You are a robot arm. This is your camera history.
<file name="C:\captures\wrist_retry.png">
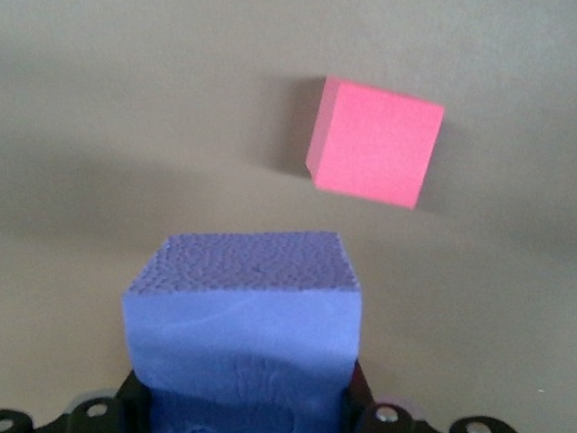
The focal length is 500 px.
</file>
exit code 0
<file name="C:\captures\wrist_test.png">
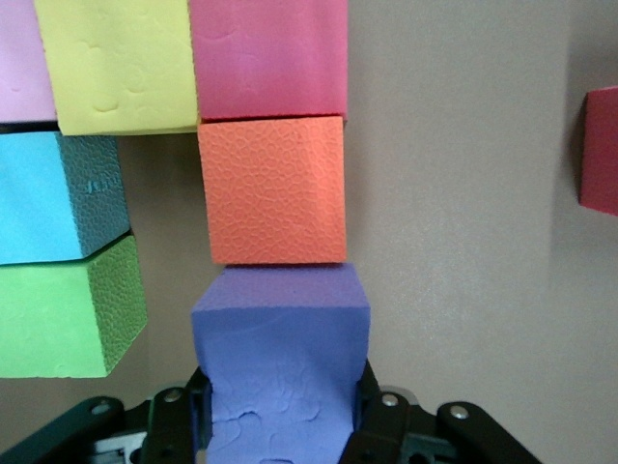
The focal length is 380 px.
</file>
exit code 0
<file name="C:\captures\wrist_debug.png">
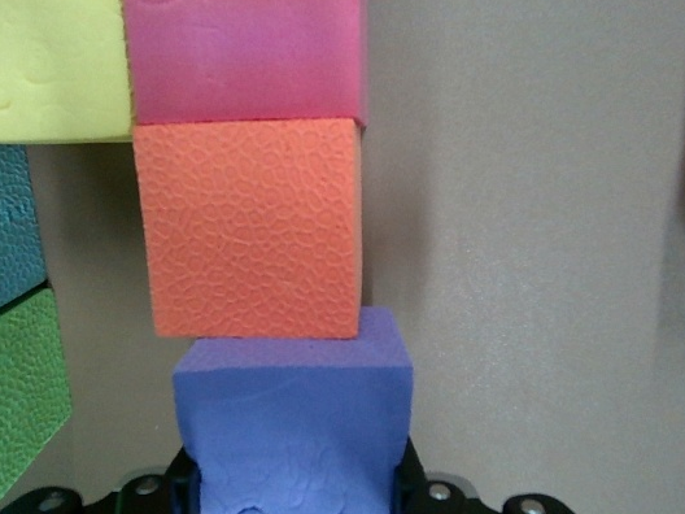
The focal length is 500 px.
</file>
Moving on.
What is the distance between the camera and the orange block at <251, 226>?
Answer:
134 millimeters.
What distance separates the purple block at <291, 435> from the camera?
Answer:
124 millimeters.
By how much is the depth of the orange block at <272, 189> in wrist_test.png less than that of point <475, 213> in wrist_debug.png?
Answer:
37 millimeters.
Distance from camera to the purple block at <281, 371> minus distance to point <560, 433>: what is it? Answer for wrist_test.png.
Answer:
-114 millimeters.
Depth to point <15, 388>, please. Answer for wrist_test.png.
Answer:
268 millimeters.
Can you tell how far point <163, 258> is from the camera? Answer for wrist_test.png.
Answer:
232 millimeters.
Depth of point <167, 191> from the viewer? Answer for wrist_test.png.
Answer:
221 millimeters.
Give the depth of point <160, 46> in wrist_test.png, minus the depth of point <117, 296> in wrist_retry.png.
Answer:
-208 millimeters.
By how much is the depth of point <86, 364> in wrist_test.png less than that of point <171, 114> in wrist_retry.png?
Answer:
131 millimeters.
